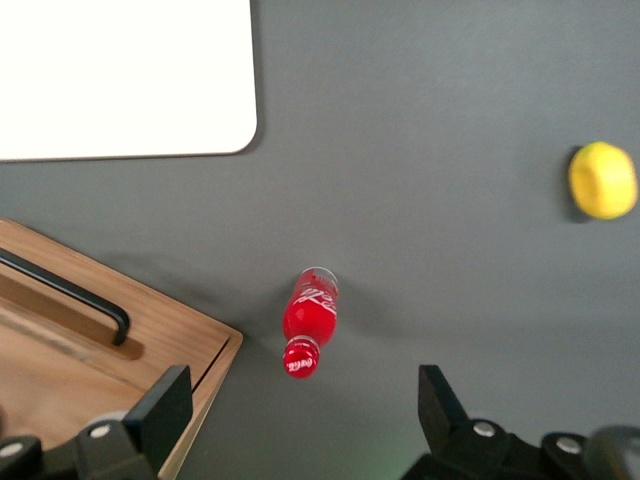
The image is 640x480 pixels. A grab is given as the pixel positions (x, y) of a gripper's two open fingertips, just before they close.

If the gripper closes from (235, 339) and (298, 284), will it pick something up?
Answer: No

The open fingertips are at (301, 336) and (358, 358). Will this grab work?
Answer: No

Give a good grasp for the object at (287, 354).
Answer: [[270, 326], [341, 346]]

